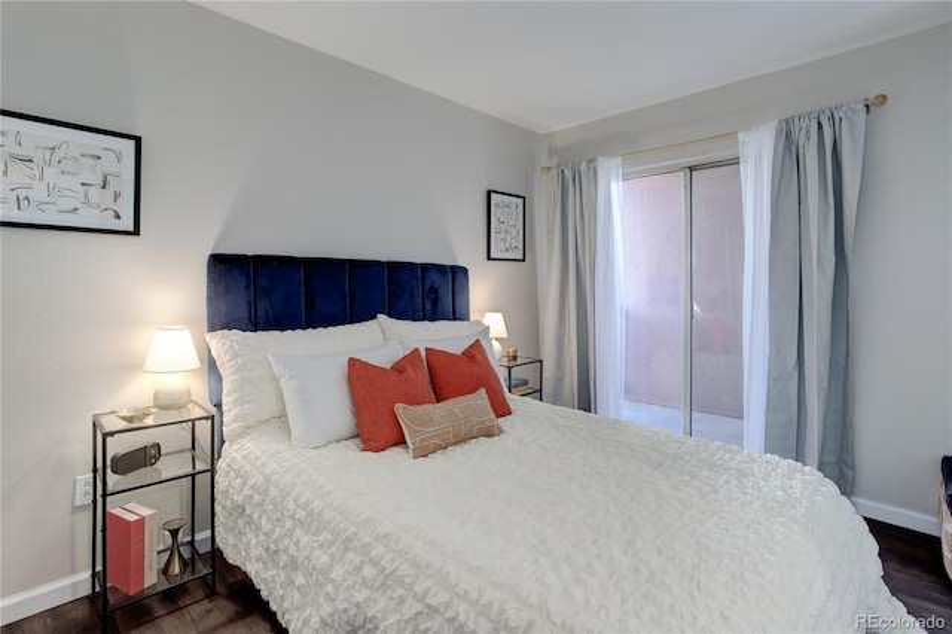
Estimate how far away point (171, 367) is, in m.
2.068
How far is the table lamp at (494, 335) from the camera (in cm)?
357.2
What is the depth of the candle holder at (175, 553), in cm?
210.7
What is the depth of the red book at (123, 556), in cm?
190.5
